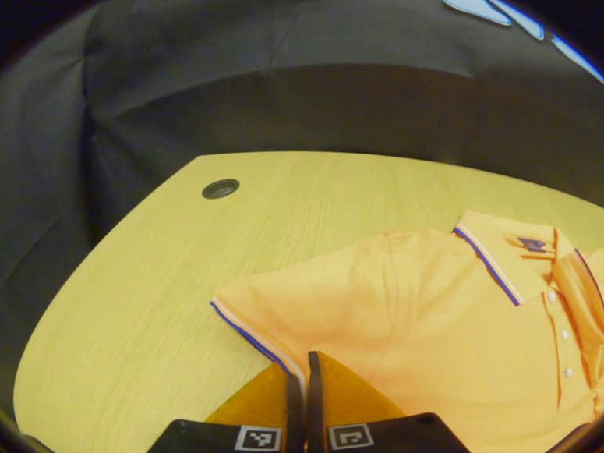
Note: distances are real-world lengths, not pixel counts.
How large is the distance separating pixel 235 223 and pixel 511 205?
0.396 m

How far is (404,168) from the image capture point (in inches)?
14.50

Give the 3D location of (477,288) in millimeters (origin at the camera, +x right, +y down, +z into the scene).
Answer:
(155, 57, 174)

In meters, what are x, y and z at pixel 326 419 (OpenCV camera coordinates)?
(0.009, 0.075, 0.062)

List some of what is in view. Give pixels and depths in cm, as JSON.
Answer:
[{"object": "orange polo shirt", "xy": [464, 339], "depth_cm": 13.9}, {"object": "wooden table", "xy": [145, 292], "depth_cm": 21.2}]

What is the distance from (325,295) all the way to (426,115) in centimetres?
35.1

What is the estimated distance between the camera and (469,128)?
1.012 feet

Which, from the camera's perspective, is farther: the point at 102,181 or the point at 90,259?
the point at 102,181

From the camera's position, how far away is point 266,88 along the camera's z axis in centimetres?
36.5

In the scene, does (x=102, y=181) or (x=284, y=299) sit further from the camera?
(x=102, y=181)

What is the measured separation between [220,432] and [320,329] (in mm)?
113

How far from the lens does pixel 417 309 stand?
0.527 ft

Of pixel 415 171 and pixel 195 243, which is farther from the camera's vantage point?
pixel 415 171

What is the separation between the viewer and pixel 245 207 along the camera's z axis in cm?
31.2

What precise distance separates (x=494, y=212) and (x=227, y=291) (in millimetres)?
338

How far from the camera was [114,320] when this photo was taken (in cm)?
18.4

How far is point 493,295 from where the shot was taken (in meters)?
0.166

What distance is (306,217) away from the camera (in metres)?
0.286
